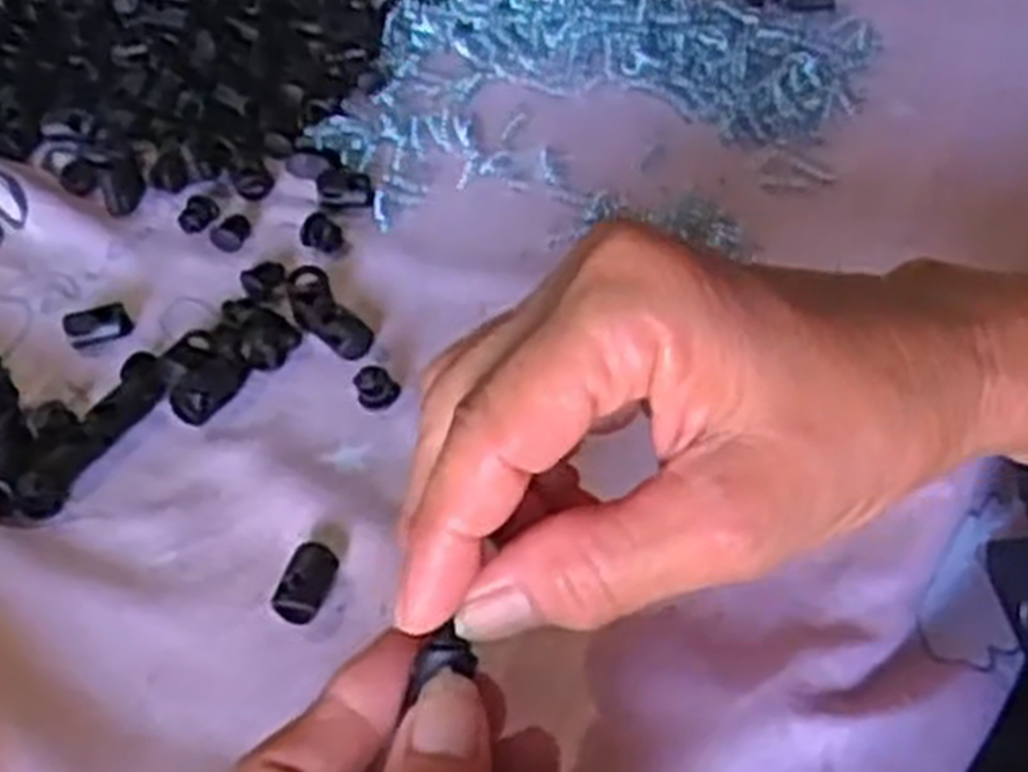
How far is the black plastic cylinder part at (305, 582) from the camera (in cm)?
33.8
